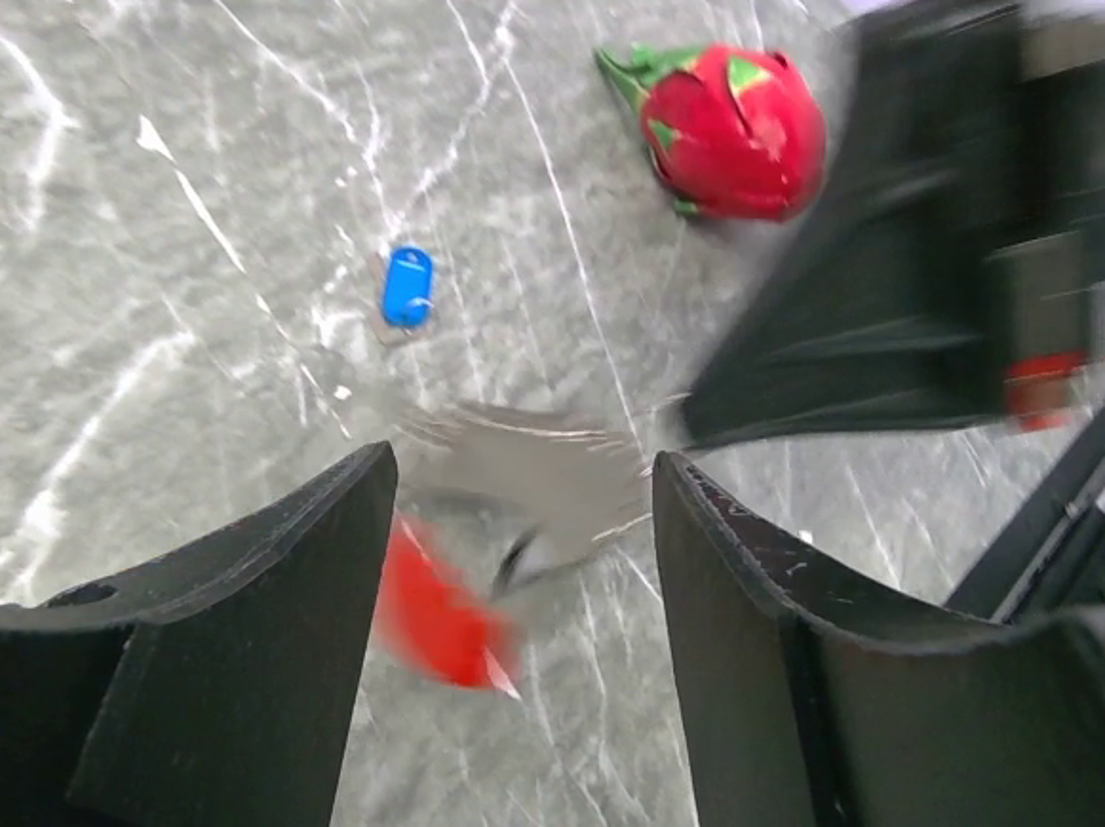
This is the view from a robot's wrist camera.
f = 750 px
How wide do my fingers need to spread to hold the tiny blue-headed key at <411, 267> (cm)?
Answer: 2.2 centimeters.
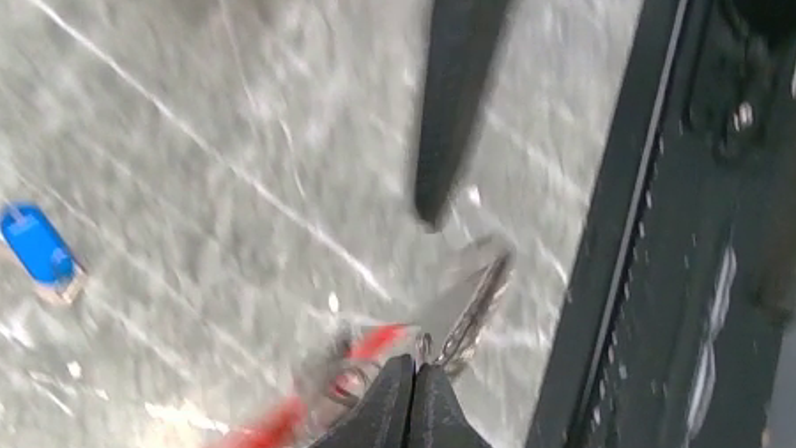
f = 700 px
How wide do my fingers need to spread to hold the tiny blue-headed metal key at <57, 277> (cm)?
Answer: 2.4 centimeters.
